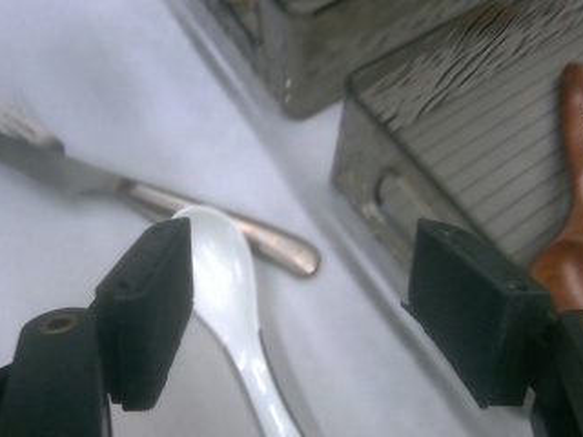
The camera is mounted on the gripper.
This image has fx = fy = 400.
**Question:** Distance, the spot at pixel (71, 279) to the spot at pixel (215, 414), in cm?
**Answer:** I'd say 10.2cm.

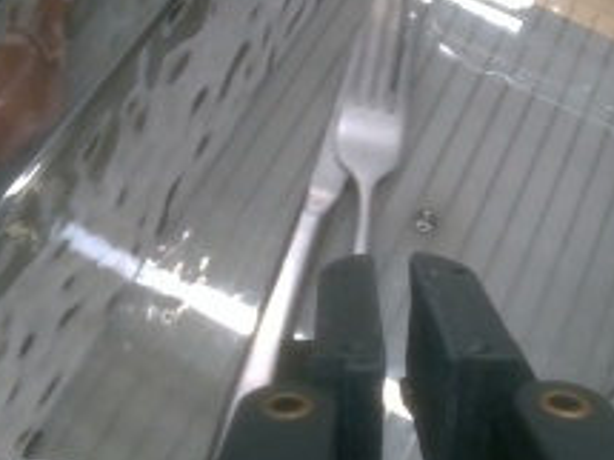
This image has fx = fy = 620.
**Question:** Distance, the spot at pixel (35, 15) to the spot at pixel (386, 164), in cm?
**Answer:** I'd say 11.6cm.

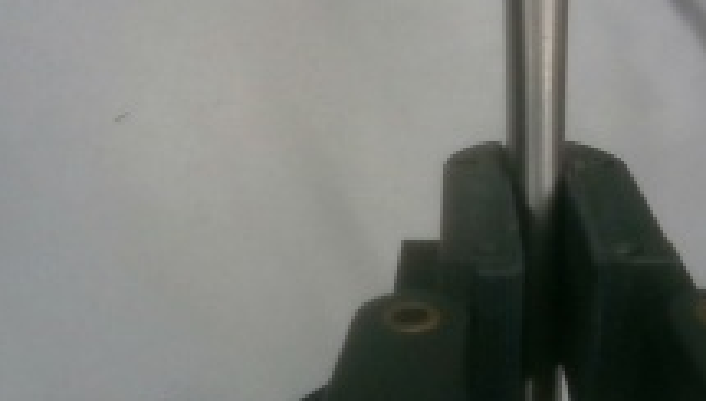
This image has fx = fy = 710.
**Question:** Distance, the spot at pixel (24, 244) to the spot at pixel (231, 103), in cm?
**Answer:** I'd say 6.1cm.

